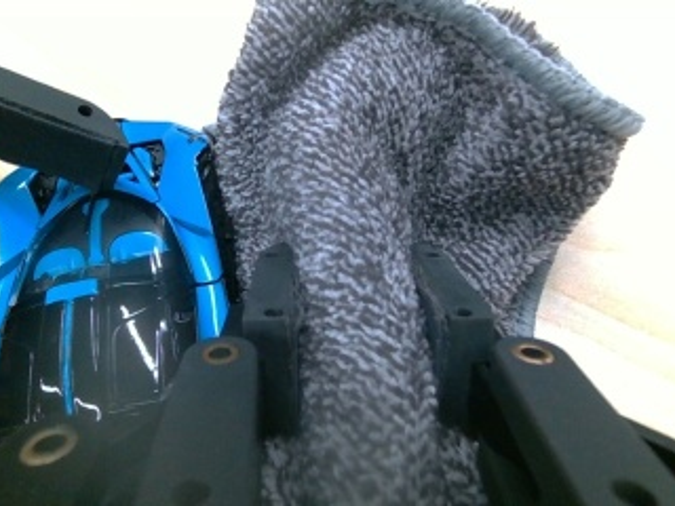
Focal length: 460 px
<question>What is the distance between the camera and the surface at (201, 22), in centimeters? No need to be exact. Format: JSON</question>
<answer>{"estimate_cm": 17}</answer>
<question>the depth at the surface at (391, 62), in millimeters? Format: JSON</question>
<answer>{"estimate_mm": 85}</answer>
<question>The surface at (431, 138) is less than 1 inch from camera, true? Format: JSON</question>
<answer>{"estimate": false}</answer>
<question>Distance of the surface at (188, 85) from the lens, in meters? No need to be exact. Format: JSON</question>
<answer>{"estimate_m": 0.16}</answer>
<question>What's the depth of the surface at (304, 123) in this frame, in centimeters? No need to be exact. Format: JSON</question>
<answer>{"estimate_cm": 8}</answer>
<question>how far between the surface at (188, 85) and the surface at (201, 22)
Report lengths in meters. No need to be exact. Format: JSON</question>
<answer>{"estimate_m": 0.03}</answer>
